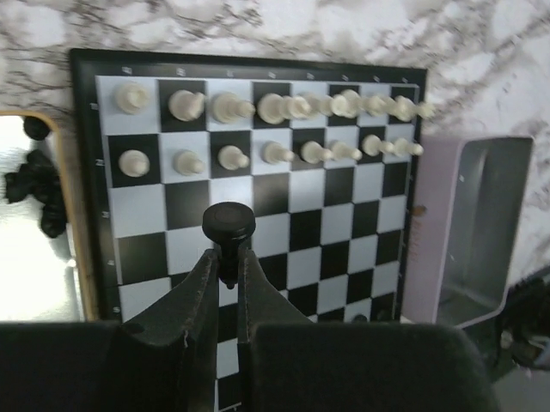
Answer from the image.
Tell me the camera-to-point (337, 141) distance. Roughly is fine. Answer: 29 cm
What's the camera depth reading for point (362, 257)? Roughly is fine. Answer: 34 cm
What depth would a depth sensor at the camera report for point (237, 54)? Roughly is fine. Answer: 25 cm
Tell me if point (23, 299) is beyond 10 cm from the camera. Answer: Yes
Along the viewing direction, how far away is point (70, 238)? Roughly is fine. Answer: 22 cm
